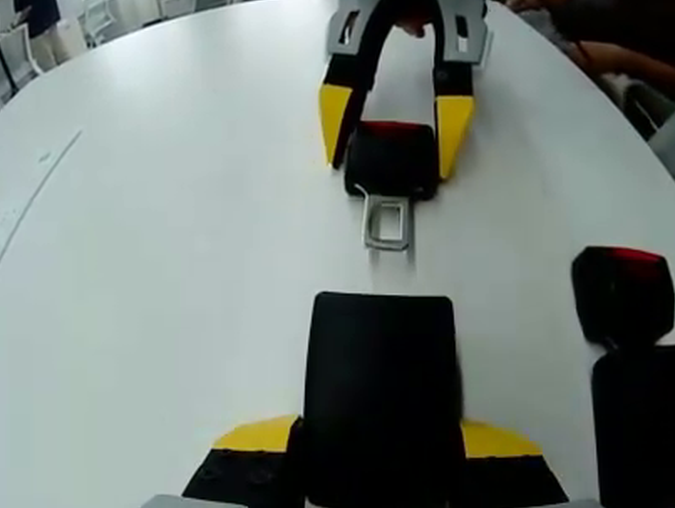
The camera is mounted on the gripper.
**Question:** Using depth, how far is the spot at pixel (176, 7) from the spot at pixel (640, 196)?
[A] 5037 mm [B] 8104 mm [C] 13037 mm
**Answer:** A

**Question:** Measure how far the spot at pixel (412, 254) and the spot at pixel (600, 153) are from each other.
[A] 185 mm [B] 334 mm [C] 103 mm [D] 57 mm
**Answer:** A

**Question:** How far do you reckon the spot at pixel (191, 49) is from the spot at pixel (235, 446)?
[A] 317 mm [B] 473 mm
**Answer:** B

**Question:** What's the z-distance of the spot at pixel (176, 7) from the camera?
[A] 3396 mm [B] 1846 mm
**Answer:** A

